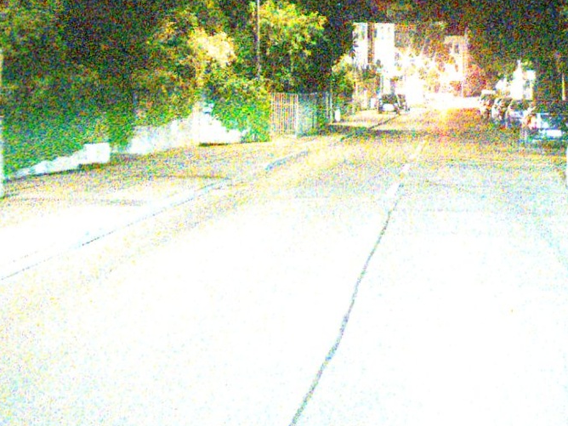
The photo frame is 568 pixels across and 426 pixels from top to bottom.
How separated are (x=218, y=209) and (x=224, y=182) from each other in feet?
15.8

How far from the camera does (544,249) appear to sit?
13.4 meters

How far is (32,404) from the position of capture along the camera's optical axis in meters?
7.20

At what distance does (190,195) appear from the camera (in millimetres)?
20791

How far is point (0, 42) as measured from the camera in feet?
70.4

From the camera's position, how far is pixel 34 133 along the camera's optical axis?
23.7 metres

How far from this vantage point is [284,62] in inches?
1916

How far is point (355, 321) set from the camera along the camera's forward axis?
932 cm

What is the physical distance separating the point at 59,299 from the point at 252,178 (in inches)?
590

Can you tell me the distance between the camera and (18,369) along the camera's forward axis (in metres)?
8.17

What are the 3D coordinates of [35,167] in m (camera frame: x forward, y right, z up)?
(24.90, -4.29, 0.78)

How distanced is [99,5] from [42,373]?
97.9 ft

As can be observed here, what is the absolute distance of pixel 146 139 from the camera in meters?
34.0

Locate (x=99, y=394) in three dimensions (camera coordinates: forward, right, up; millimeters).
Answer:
(7391, -930, -880)

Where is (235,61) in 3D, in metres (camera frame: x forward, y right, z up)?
(48.72, -1.71, 5.07)

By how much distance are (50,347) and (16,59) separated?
15.3 metres

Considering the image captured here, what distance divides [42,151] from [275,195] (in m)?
5.48

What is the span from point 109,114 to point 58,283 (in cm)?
1924
